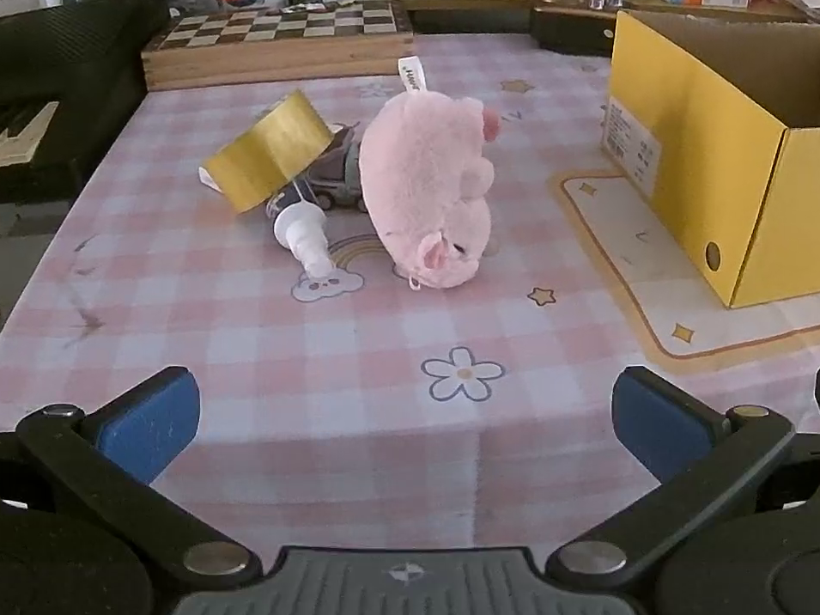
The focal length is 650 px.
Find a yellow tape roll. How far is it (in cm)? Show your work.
Position in the image: (290, 135)
Endpoints: (221, 191), (318, 115)
Size in the image = sqrt((318 - 221)**2 + (191 - 115)**2) = 123 px
Actual size ~ 8.2 cm
Depth = focal length * actual size / size in the image = 650 * 8.2 / 123 = 43.3 cm
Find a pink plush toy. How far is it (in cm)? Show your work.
Position in the image: (424, 170)
Endpoints: (416, 285), (433, 92)
Size in the image = sqrt((433 - 416)**2 + (285 - 92)**2) = 194 px
Actual size ~ 10.9 cm
Depth = focal length * actual size / size in the image = 650 * 10.9 / 194 = 36.5 cm
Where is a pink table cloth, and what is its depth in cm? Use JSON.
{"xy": [367, 410], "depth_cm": 30.0}
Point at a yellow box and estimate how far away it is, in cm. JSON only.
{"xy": [792, 155], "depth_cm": 29.1}
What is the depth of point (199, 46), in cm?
64.0
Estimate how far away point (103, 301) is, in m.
0.368
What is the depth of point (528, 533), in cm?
34.5
